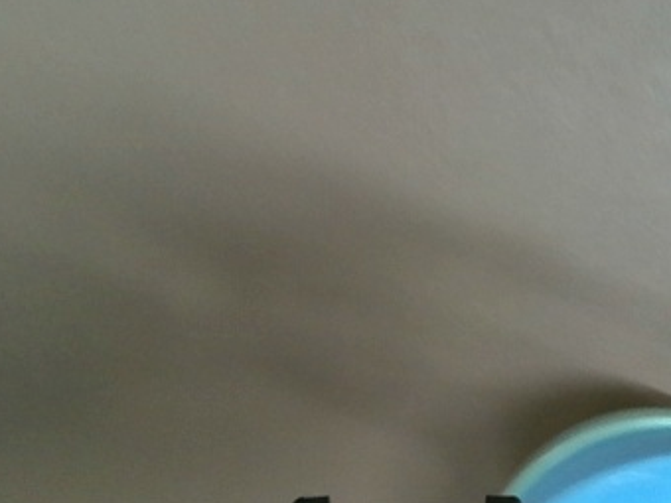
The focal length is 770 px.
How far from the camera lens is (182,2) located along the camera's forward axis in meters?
0.30

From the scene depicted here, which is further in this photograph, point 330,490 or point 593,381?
point 330,490

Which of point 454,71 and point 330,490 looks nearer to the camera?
point 454,71

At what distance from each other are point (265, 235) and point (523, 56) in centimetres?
12.1

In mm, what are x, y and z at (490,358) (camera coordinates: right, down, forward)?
(61, 42, 296)

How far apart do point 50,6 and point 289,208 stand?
0.389ft

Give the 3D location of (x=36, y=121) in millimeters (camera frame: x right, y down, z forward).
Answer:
(-115, -51, 319)

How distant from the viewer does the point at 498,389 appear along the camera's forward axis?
0.976 ft

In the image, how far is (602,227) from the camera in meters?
0.28

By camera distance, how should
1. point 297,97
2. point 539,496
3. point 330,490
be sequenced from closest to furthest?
1. point 539,496
2. point 297,97
3. point 330,490

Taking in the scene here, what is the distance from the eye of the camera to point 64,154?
31.9 centimetres

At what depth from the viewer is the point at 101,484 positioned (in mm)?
339

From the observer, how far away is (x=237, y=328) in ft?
1.04

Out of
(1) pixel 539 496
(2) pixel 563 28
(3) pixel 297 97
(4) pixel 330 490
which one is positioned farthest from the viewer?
(4) pixel 330 490

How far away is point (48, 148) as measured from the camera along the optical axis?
0.32 metres

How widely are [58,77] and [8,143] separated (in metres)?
0.03

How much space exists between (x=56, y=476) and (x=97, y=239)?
0.342ft

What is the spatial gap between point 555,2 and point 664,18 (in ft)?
0.13

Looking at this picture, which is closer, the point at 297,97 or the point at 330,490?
the point at 297,97

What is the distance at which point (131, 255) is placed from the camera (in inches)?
12.60

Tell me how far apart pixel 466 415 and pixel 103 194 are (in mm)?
168

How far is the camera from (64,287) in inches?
12.92

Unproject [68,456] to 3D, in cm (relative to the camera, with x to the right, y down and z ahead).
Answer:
(-11.0, 8.6, 34.0)
